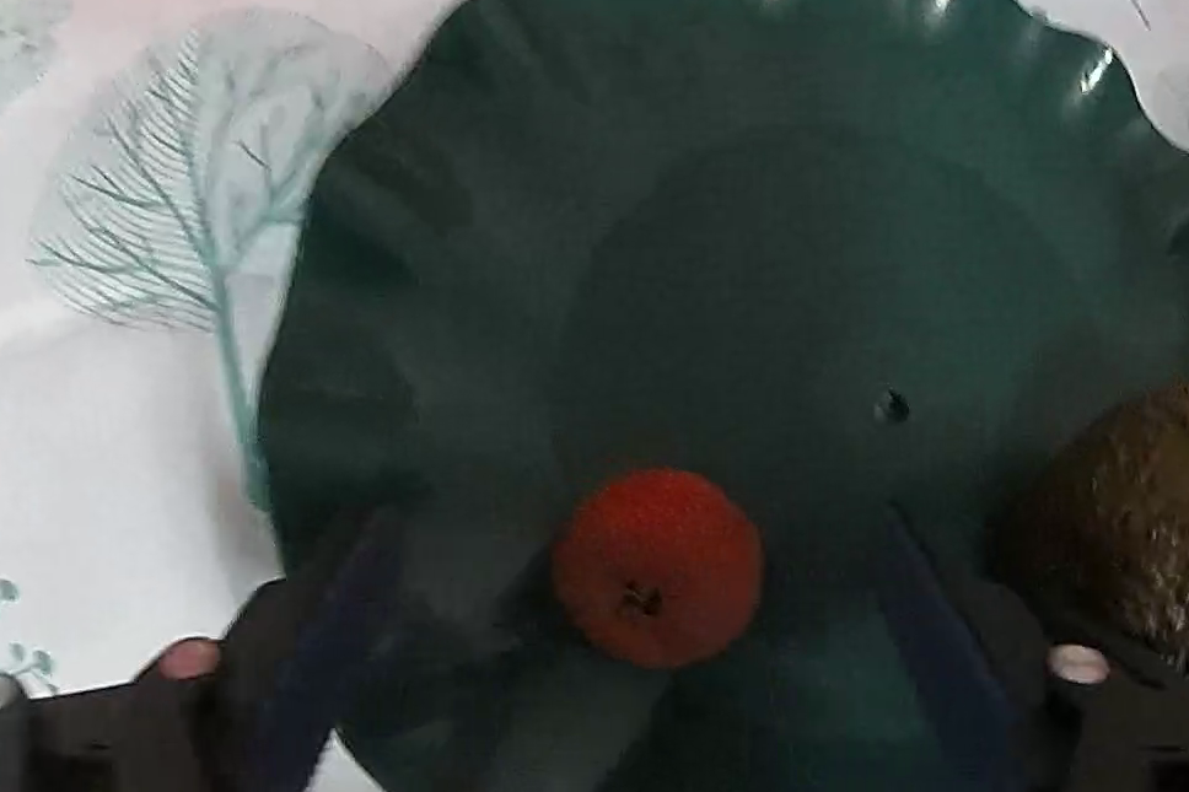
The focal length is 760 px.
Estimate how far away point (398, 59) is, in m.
0.171
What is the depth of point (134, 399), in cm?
13.5
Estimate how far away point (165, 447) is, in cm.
13.3
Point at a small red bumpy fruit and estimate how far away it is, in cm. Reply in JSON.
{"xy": [654, 564], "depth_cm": 10.9}
